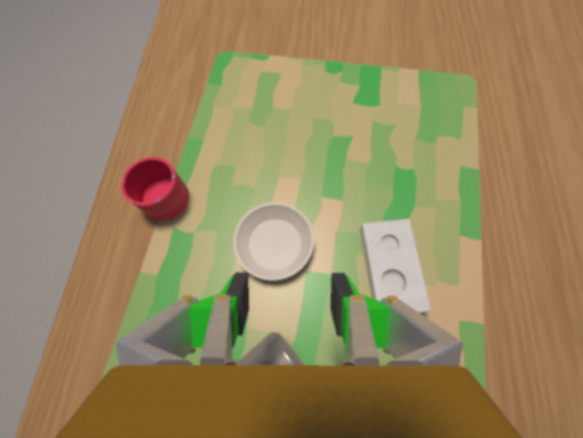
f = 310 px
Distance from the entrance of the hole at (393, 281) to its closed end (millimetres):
9 mm
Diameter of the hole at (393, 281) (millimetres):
23 mm
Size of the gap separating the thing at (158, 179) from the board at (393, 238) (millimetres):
185 mm
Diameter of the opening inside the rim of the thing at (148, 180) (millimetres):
47 mm
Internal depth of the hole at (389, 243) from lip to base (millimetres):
5 mm
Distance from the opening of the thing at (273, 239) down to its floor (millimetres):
15 mm
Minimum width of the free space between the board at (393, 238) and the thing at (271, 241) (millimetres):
48 mm
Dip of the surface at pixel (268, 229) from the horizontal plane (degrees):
0 deg
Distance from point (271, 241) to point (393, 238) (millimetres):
120 mm
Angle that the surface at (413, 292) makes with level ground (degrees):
0 deg
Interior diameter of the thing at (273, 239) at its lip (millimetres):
73 mm
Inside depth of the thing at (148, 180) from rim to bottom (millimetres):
36 mm
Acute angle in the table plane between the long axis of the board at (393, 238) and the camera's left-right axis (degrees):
85 deg
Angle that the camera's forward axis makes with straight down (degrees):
21 deg
